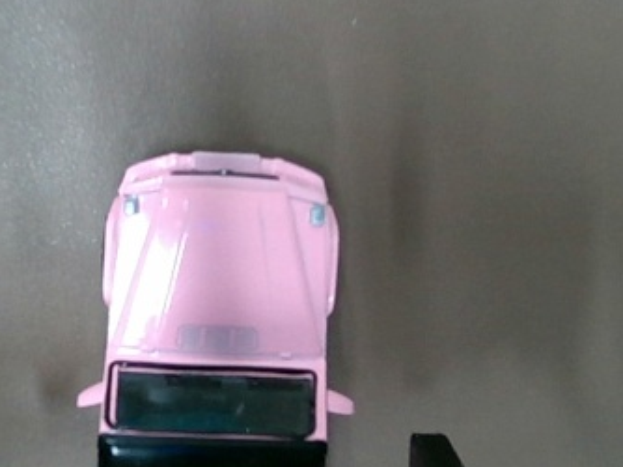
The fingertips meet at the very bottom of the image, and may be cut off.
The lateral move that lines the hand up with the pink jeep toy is five millimetres right.
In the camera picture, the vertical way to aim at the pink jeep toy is up.
